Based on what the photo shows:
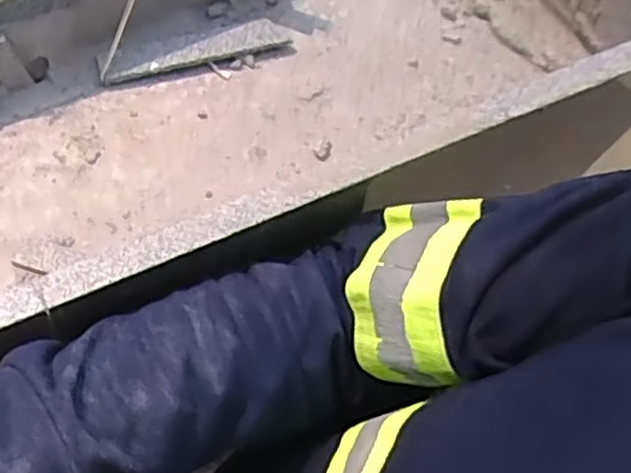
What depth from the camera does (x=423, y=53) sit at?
19.62 inches

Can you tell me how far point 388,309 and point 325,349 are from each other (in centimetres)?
3.5

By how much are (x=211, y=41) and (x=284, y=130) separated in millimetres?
79

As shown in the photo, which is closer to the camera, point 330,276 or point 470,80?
point 330,276

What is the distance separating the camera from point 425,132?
387 millimetres

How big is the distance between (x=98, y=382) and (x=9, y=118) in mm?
217

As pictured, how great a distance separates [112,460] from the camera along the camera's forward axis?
27.9cm

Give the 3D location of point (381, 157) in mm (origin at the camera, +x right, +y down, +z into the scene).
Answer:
(31, -40, 377)

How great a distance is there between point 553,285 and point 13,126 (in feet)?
1.033

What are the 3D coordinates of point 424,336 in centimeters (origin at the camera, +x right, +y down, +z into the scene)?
(4.4, 4.3, 32.3)

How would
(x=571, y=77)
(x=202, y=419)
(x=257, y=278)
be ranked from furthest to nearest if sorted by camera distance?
(x=571, y=77), (x=257, y=278), (x=202, y=419)

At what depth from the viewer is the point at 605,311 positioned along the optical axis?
281 mm

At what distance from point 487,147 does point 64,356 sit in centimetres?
24.3

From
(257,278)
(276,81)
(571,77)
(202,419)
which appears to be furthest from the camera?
(276,81)

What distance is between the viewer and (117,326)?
1.030ft

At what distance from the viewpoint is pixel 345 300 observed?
1.160 feet

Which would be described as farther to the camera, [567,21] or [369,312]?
[567,21]

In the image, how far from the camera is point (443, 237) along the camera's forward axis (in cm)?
34.9

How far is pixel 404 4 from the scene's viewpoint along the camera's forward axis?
51.9cm

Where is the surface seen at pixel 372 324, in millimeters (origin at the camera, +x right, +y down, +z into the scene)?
(24, 41, 346)

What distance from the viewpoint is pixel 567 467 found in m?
0.237

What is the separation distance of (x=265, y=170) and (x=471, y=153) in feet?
0.384
